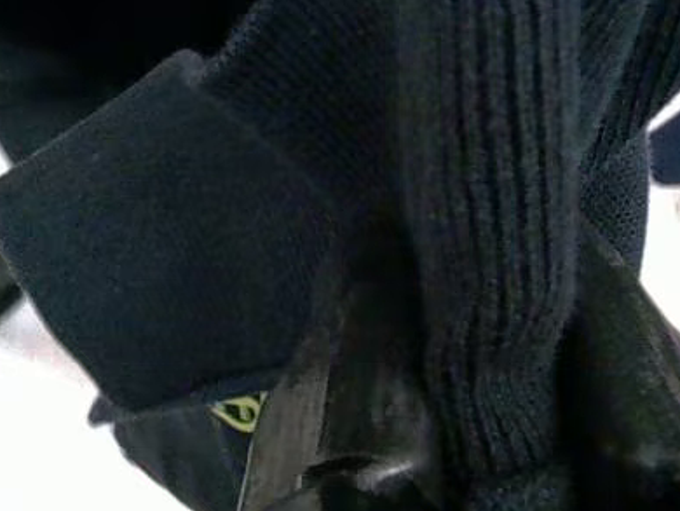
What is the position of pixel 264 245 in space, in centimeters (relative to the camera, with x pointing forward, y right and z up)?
(12.9, -1.4, 0.2)

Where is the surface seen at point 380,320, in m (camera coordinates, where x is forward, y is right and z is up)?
(0.063, 0.004, -0.006)

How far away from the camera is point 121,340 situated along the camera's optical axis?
0.476 ft

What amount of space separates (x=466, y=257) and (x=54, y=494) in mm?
720

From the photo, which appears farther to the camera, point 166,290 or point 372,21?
point 166,290

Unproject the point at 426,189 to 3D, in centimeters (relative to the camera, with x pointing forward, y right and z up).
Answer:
(6.1, 0.8, 0.6)

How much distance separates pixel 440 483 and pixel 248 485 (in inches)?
0.63

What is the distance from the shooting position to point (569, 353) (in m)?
0.063

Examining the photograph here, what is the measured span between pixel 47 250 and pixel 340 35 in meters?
0.094

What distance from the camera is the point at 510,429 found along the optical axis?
0.062 m

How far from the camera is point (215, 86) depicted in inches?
3.11

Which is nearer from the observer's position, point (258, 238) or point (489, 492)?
point (489, 492)

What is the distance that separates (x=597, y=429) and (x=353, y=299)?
0.024m

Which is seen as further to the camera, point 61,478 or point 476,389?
point 61,478

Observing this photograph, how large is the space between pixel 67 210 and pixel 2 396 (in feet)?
2.100

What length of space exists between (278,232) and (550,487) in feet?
0.239

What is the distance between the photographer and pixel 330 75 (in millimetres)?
76

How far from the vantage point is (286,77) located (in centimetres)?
7.7

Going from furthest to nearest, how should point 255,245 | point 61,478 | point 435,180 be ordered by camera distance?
1. point 61,478
2. point 255,245
3. point 435,180

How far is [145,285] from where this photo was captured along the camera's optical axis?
139mm

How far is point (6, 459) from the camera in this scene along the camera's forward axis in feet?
2.240

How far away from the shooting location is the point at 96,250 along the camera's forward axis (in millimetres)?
140

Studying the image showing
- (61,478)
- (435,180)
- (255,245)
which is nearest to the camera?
(435,180)
